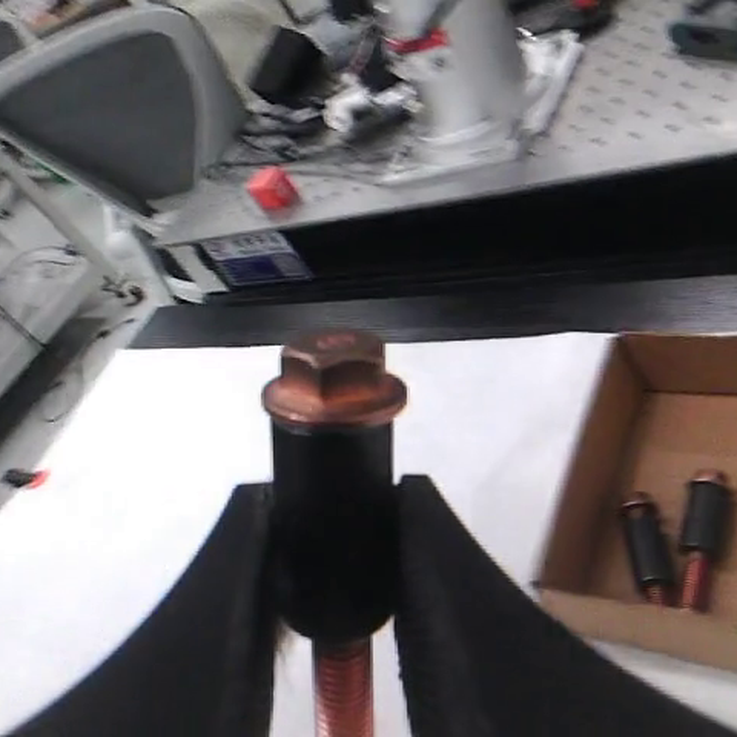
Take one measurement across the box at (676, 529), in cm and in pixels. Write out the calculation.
Physical size ~ 15.9 cm
Edges: (676, 335), (676, 656)
Size in pixels = 656 - 335 = 321 px
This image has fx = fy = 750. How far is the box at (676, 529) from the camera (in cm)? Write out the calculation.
Distance from the camera = focal length * physical size / size in pixels = 750 * 15.9 / 321 = 37.1 cm
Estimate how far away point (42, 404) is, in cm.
267.9
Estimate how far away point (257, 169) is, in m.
0.857
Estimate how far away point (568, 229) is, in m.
0.579
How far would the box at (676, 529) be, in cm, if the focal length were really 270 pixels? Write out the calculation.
Distance from the camera = focal length * physical size / size in pixels = 270 * 15.9 / 321 = 13.4 cm
